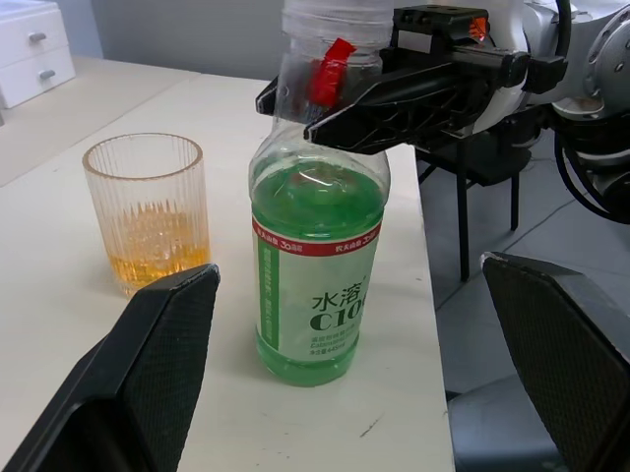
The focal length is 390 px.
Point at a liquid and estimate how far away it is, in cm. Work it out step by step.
Position in the image: (180, 243)
Edges: (111, 263), (204, 223)
Size in pixels = sqrt((204 - 111)^2 + (263 - 223)^2) = 101 px
Actual size: about 6.3 cm
Depth = focal length * actual size / size in pixels = 390 * 6.3 / 101 = 24.3 cm
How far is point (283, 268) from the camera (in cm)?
17.4
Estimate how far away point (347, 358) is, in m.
0.225
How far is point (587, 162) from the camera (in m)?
0.270
